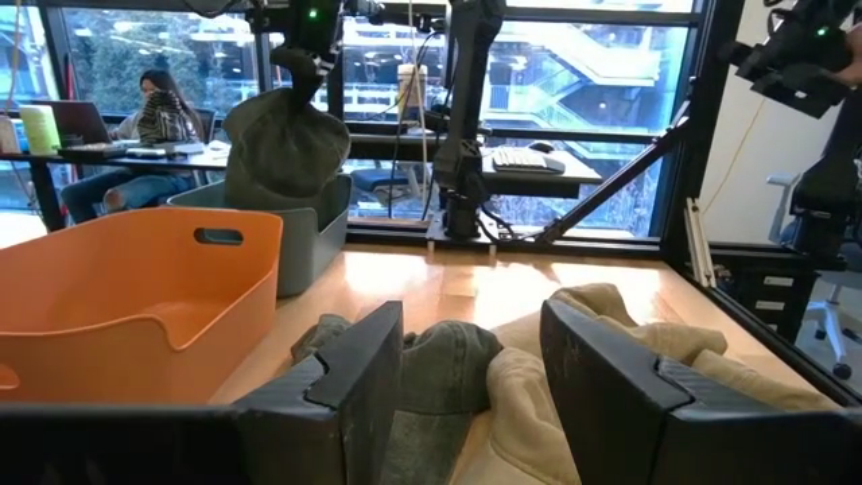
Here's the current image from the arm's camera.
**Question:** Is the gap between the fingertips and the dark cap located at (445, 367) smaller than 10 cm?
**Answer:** no

